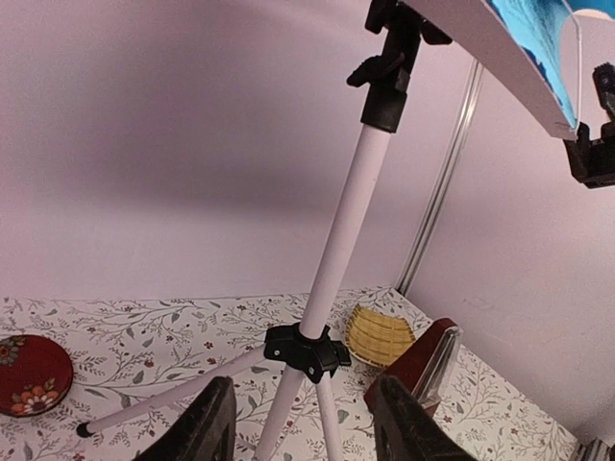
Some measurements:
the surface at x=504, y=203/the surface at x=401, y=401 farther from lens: The surface at x=504, y=203.
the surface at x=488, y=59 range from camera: 5.5 inches.
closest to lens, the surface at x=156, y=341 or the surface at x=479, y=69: The surface at x=156, y=341.
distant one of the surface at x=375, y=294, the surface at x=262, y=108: The surface at x=375, y=294.
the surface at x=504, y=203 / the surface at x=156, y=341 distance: 33.3 inches.
